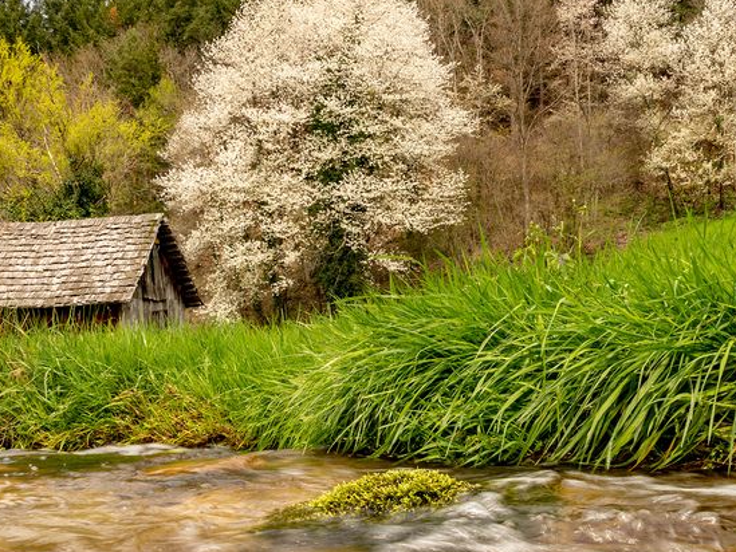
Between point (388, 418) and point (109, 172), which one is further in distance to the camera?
point (109, 172)

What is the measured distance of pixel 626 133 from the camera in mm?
40238

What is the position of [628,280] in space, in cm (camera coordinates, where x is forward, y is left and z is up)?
(463, -152, -3)

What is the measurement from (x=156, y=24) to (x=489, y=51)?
26.3 metres

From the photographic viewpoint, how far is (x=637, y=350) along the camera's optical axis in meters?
3.93

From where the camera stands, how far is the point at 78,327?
10.9 metres

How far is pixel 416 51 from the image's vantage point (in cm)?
2988

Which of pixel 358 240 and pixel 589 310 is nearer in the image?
pixel 589 310

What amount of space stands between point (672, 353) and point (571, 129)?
32.0 m

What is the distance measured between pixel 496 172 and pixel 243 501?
29716 millimetres

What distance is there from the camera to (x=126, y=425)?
8223 mm

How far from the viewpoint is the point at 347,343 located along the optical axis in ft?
19.7

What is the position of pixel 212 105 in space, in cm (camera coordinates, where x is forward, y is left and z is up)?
(3107, 572, 637)

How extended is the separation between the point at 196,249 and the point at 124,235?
6.78 m

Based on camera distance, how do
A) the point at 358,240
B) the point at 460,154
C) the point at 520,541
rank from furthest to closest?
the point at 460,154
the point at 358,240
the point at 520,541

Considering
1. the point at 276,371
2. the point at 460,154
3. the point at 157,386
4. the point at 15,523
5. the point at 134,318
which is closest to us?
the point at 15,523

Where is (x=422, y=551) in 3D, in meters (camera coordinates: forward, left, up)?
(2.69, -0.18, -0.90)

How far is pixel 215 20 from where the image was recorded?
56.4 metres

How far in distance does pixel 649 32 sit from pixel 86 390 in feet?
127

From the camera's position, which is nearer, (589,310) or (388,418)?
(589,310)

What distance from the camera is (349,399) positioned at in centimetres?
551

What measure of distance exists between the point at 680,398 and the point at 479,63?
129 feet

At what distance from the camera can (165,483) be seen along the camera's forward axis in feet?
16.3
